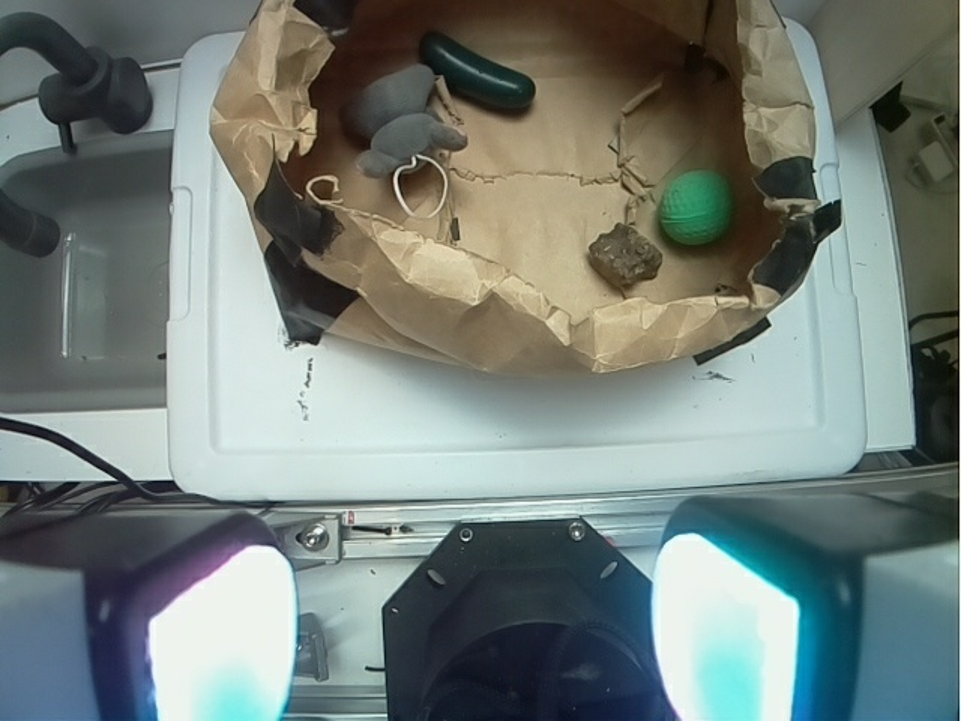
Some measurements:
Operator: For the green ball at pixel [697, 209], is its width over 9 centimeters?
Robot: no
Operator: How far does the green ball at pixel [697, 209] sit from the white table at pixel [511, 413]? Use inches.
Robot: 6.0 inches
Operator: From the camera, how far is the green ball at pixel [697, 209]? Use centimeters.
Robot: 26.5 centimeters
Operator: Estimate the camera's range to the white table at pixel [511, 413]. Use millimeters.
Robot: 288 millimeters
